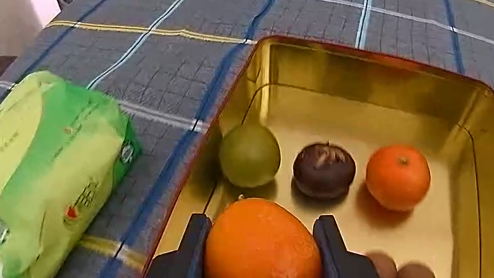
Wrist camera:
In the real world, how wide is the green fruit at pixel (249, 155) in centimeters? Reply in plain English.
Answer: Measured across, the green fruit at pixel (249, 155) comes to 3.6 cm.
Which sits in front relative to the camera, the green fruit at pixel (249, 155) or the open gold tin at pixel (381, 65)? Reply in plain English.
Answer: In this photo, of the green fruit at pixel (249, 155) and the open gold tin at pixel (381, 65), the one closer to the camera is the green fruit.
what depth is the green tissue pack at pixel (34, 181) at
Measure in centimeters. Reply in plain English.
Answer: The green tissue pack at pixel (34, 181) sits 16.4 cm from the camera.
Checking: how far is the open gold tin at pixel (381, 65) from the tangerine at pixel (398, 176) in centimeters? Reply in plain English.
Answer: As the crow flies, the open gold tin at pixel (381, 65) to the tangerine at pixel (398, 176) is 8.7 cm.
